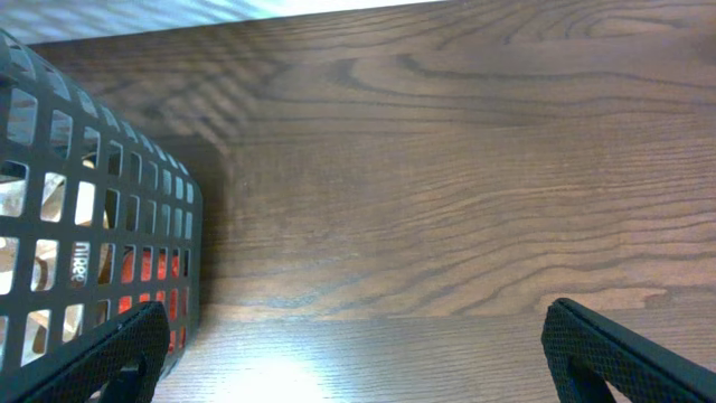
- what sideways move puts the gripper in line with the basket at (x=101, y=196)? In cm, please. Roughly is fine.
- 16 cm to the left
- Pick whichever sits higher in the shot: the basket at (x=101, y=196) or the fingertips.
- the basket at (x=101, y=196)
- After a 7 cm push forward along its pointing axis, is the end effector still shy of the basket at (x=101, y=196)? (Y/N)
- Y
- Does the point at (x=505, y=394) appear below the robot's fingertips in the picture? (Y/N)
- Y
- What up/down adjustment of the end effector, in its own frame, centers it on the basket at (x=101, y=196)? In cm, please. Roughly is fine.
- 2 cm down
